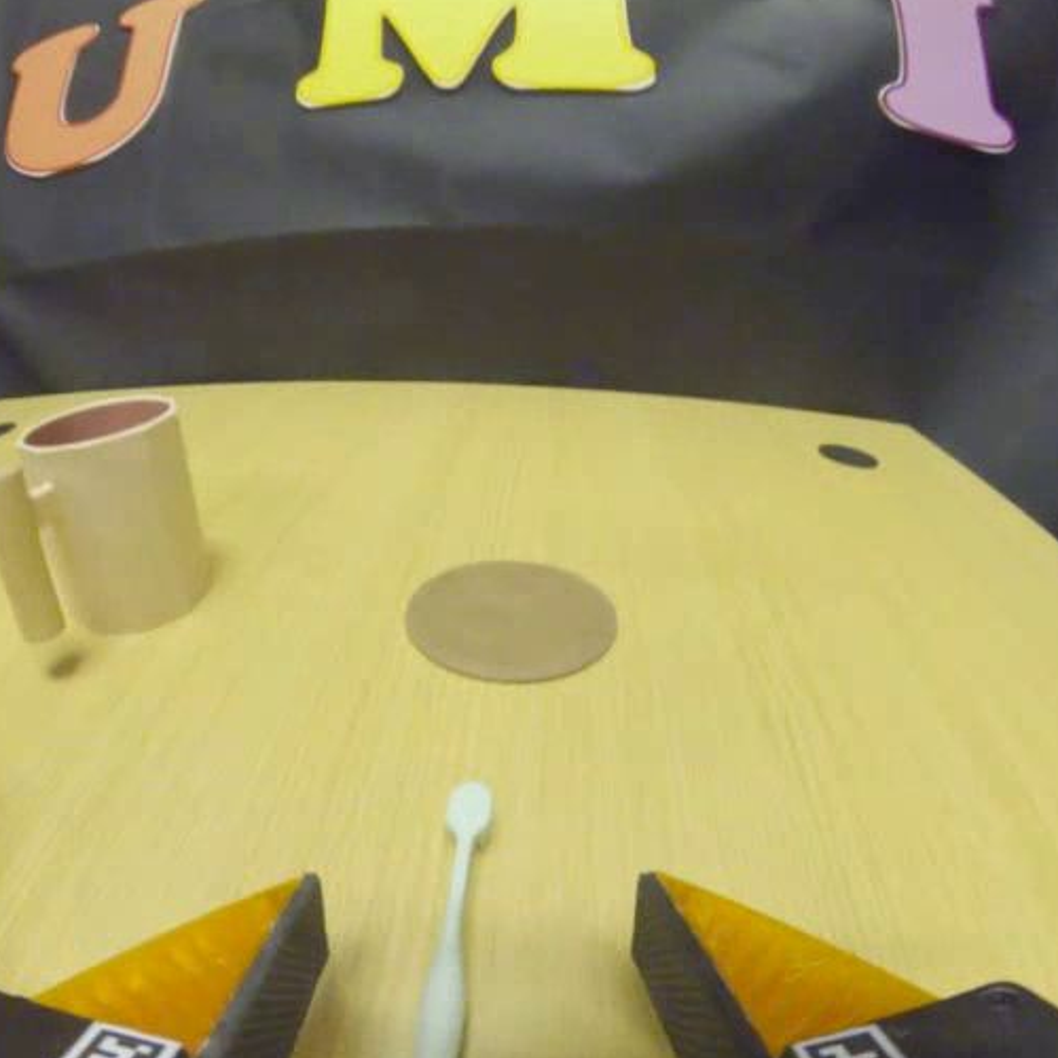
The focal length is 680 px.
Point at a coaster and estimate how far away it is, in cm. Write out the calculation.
Pixel: (511, 621)
Edges: (405, 623), (616, 623)
Size in the image = 616 - 405 = 211 px
Real size ~ 9.6 cm
Depth = focal length * real size / size in the image = 680 * 9.6 / 211 = 30.9 cm
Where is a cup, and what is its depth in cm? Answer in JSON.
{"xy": [117, 511], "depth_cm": 26.4}
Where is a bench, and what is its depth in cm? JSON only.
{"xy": [925, 705], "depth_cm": 24.5}
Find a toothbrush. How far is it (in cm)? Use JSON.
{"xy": [434, 1046], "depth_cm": 13.4}
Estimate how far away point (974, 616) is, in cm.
29.9
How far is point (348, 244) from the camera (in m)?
0.55
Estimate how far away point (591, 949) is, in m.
0.17
